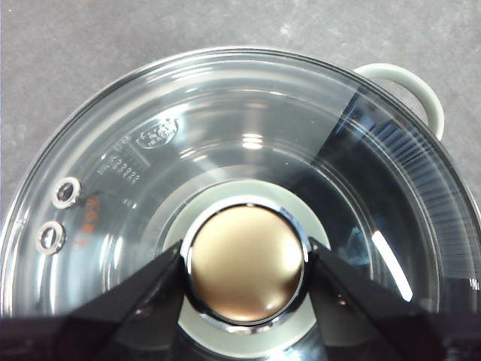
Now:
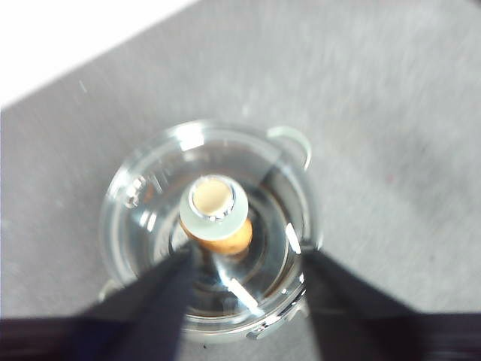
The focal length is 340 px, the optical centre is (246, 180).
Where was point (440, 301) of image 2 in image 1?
out of view
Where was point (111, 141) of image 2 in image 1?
[67, 81]
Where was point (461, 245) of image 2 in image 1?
out of view
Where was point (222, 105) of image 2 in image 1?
[247, 19]
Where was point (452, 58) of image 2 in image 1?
out of view
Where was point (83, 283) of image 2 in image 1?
hidden
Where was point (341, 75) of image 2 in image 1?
out of view
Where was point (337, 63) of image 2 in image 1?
out of view
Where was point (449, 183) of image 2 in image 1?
out of view
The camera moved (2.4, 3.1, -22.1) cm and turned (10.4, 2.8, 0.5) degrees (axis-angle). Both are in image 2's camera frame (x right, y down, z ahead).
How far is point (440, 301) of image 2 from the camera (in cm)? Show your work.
Same point in image 1: out of view, so can't triangulate
Estimated depth ~ 49.1 cm
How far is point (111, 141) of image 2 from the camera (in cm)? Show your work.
Same point in image 1: (67, 81)
Lens distortion: small
With the camera's turn undone = (67, 81) rotated by (-10.4, -2.8, -0.5) degrees = (51, 145)
Parallax in x = 51 - 111 = -60 px
Pixels from centre = 51 - 246 = -195 px
Depth = (focal length * move right - pixels from centre * move ahead) / parallax = (340 * 2.4 - (-195) * (-22.1)) / (-60) = (816 - 4309.5) / (-60) = -3493.5 / (-60) = 58.2 cm
